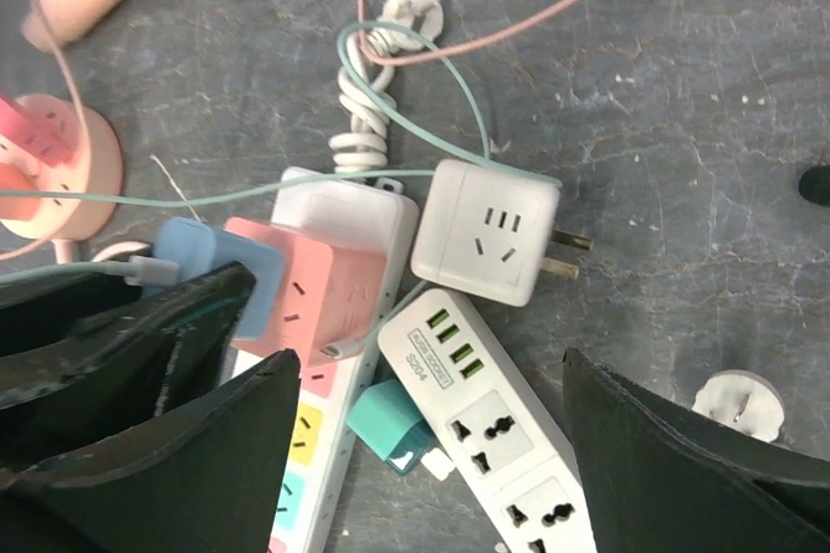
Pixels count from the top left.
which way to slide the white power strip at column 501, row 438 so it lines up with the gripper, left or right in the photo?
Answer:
left
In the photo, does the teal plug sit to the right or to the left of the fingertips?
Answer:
left
